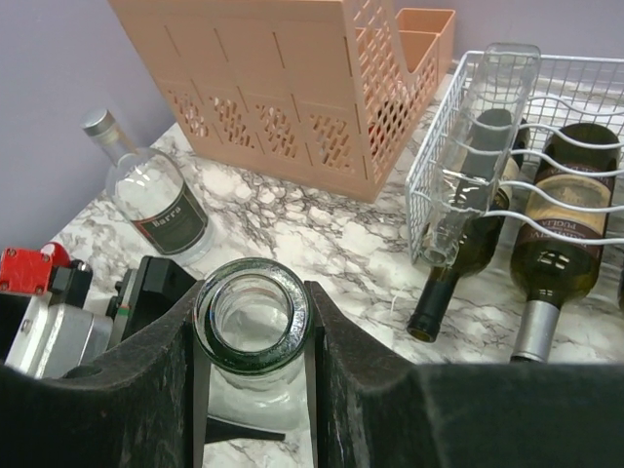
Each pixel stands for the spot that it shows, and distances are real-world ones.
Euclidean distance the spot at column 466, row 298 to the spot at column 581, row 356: 113 millimeters
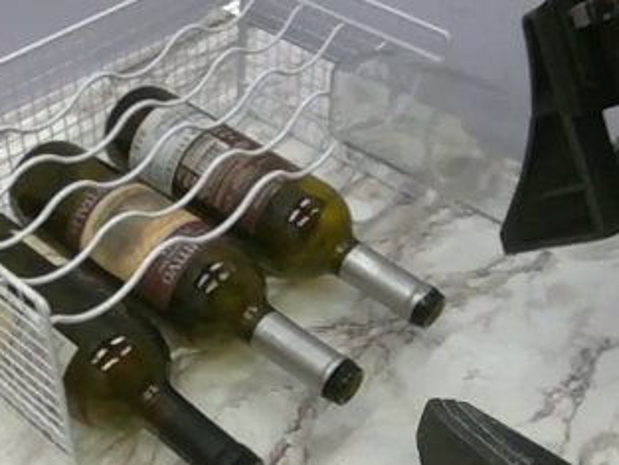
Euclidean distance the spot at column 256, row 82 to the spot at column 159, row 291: 319 millimeters
